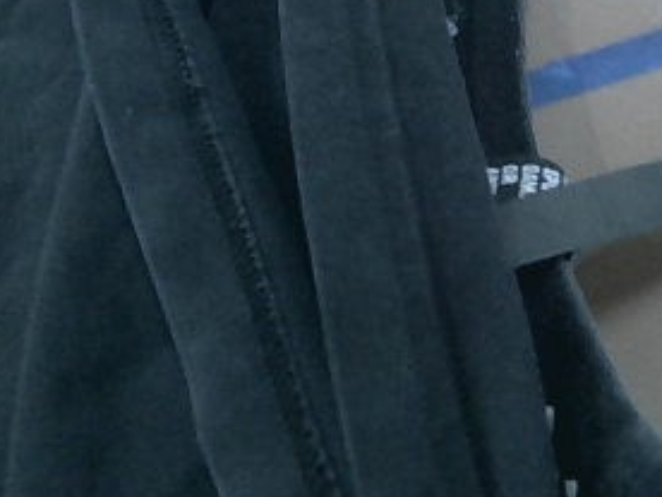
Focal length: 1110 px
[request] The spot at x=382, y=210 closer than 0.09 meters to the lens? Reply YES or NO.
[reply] NO
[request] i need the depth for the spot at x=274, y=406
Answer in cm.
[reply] 19.9 centimeters, roughly.
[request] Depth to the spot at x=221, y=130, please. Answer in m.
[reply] I'd say 0.228 meters.
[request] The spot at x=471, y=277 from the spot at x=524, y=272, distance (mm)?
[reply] About 21 millimeters.
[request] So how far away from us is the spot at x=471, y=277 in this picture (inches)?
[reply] Maybe 7.5 inches.
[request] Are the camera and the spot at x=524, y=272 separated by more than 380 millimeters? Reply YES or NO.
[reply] NO
